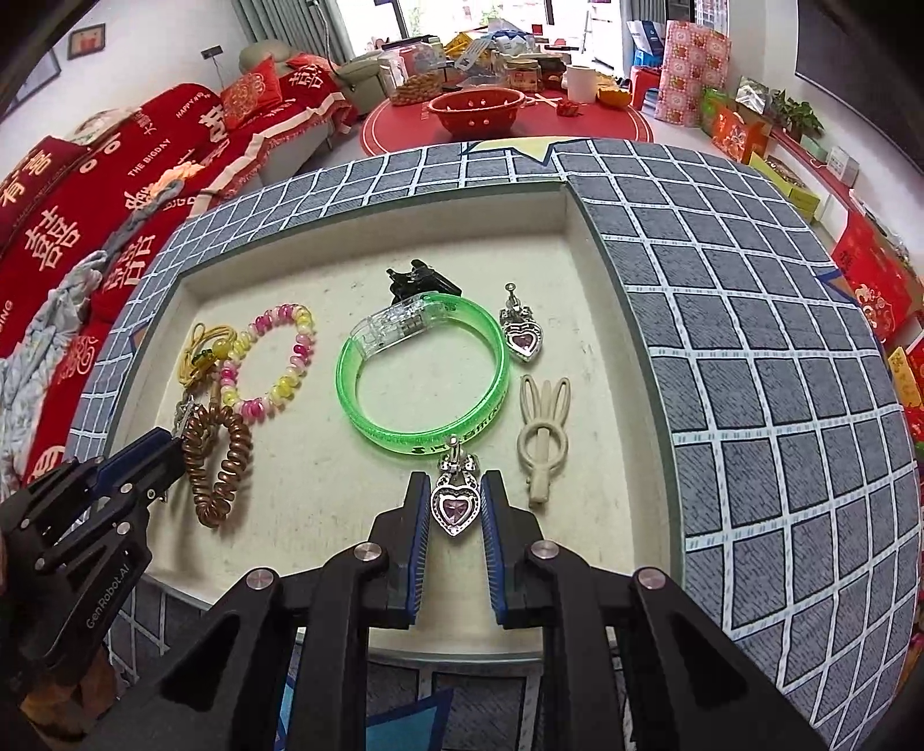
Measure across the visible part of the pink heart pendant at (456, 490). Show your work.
Physical size: about 3.7 cm
Opposite edges: (456, 437), (456, 536)
Apparent size = 536 - 437 = 99 px
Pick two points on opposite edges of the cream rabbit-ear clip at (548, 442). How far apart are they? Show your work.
Physical size: about 2.0 cm
Opposite edges: (517, 441), (568, 444)
Apparent size = sqrt((568 - 517)^2 + (444 - 441)^2) = 51 px
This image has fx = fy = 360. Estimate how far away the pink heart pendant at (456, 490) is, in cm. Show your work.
Depth = focal length * physical size / apparent size = 360 * 3.7 / 99 = 13.5 cm
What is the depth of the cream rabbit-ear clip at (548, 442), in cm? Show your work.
Depth = focal length * physical size / apparent size = 360 * 2.0 / 51 = 14.1 cm
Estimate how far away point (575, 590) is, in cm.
6.3
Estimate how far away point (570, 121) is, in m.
0.531
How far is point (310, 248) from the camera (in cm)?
20.2
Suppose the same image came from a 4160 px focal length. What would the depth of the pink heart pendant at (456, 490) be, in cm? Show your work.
Depth = focal length * physical size / apparent size = 4160 * 3.7 / 99 = 155.5 cm
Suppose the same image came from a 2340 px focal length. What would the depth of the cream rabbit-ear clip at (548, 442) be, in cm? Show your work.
Depth = focal length * physical size / apparent size = 2340 * 2.0 / 51 = 91.8 cm
